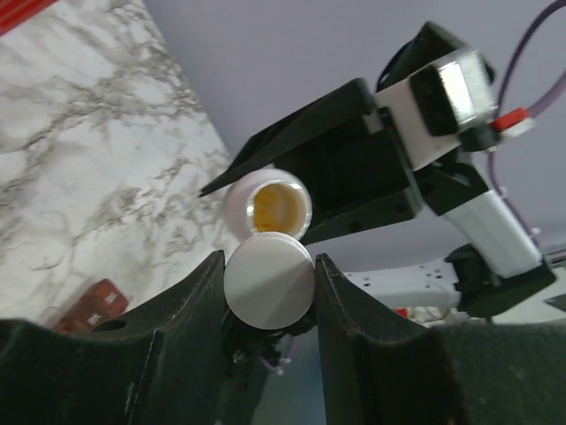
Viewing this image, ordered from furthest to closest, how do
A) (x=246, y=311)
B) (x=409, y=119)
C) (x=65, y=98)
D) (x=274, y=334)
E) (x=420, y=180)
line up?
(x=274, y=334) > (x=65, y=98) > (x=420, y=180) > (x=409, y=119) > (x=246, y=311)

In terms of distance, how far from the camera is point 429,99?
20.3 cm

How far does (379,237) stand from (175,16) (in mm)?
658

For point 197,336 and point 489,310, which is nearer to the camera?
point 197,336

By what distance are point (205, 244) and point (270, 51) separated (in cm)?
40.5

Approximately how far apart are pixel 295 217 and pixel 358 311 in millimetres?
118

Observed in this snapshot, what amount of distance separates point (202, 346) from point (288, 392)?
0.603m

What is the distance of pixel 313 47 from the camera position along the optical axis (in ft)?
2.192

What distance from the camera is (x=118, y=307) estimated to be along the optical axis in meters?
0.358

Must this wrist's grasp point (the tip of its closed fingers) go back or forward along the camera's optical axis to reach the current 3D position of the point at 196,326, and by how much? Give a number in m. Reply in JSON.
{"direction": "back", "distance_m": 0.061}

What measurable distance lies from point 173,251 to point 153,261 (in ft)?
0.145

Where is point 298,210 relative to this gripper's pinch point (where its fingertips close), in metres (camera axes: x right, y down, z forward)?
(0.014, -0.022, 0.049)

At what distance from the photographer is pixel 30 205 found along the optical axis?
0.338 m

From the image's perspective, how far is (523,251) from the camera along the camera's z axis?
41.7 cm

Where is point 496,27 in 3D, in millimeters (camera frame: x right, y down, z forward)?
(369, -331, 599)

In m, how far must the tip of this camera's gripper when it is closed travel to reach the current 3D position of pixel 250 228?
0.041

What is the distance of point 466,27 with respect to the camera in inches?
23.93

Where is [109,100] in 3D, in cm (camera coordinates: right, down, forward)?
(-24.8, -16.3, 48.4)

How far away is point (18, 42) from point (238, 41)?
0.398 meters

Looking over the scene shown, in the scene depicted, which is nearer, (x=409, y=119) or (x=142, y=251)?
(x=409, y=119)

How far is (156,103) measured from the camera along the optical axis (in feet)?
1.905

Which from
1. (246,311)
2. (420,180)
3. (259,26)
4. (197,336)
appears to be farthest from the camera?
(259,26)

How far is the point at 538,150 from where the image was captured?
2.237ft

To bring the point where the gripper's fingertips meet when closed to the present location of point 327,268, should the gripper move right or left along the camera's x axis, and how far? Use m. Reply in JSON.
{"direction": "right", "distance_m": 0.021}

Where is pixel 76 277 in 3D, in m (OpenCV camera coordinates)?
(-0.216, 0.063, 0.354)

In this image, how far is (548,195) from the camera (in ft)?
2.349
